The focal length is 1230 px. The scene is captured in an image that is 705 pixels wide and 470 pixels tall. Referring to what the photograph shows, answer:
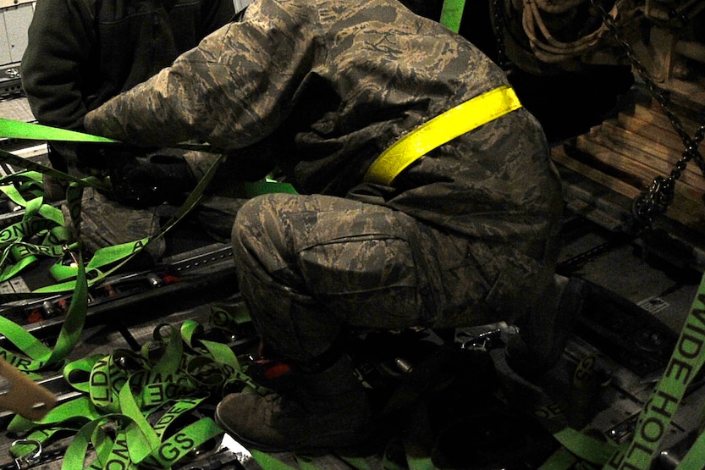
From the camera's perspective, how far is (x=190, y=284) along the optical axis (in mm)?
4413

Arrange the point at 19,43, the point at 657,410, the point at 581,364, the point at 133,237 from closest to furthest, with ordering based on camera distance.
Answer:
the point at 657,410, the point at 581,364, the point at 133,237, the point at 19,43

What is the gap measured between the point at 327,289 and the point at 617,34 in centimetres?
158

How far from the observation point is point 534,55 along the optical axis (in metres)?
4.81

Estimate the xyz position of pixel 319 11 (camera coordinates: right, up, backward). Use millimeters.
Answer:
(-98, 660, -3602)

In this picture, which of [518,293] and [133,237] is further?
[133,237]

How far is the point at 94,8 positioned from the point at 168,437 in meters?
1.98

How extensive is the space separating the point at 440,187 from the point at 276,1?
2.40 ft

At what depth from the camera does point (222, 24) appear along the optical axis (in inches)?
207

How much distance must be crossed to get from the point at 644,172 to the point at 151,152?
1.90 metres

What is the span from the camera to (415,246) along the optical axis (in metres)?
3.47

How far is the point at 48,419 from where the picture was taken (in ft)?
12.1

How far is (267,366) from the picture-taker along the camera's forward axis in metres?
3.86

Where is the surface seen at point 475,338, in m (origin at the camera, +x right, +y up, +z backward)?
(0.40, -0.34, -4.14)

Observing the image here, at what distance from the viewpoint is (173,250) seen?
471 centimetres

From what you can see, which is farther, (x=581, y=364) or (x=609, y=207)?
(x=609, y=207)

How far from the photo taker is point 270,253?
350 centimetres

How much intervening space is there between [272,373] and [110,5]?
73.6 inches

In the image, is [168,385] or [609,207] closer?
[168,385]

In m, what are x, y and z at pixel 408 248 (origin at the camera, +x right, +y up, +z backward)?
(0.15, -0.04, -3.45)

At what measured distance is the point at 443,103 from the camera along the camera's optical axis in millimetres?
3554

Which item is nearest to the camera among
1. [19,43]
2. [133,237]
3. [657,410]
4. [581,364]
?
[657,410]

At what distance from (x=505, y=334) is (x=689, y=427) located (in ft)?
2.25
